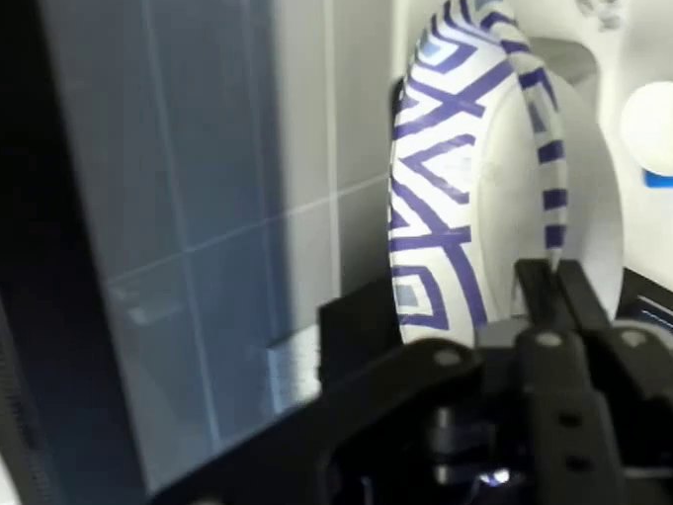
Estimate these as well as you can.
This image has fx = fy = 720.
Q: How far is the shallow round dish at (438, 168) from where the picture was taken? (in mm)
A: 209 mm
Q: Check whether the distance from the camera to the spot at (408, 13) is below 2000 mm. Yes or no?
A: yes
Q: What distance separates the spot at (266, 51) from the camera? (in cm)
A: 79.1 cm
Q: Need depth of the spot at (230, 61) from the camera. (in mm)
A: 777 mm
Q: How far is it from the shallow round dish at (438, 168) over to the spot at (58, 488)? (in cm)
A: 32.8 cm
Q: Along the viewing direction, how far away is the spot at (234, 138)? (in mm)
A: 819 mm
